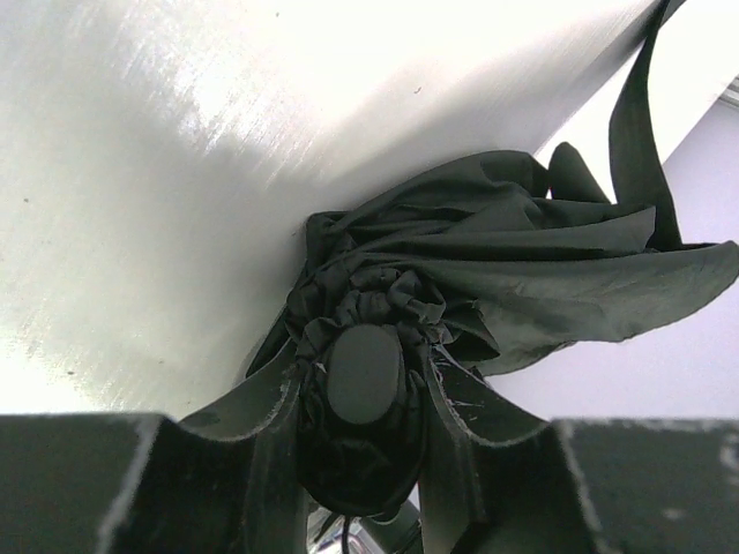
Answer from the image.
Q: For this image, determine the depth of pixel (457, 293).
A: 152 mm
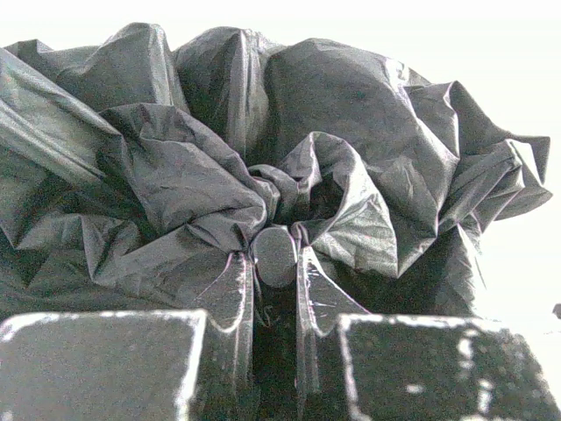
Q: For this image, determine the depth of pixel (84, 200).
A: 180 mm
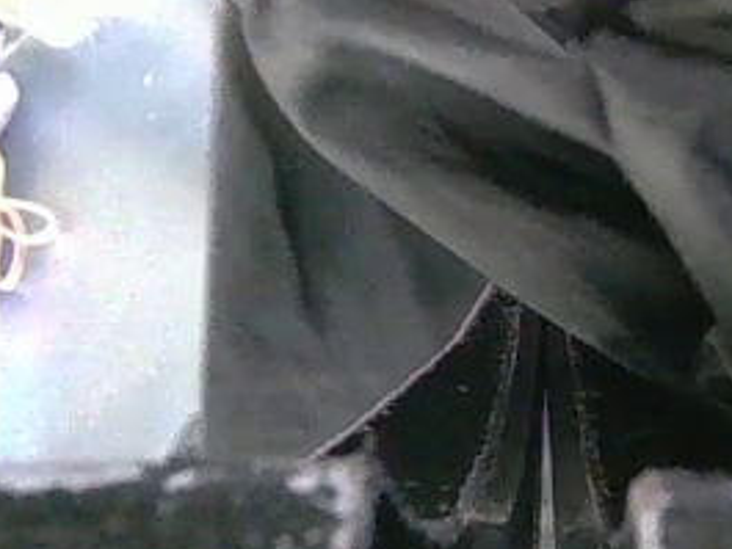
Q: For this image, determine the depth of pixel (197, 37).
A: 701 mm
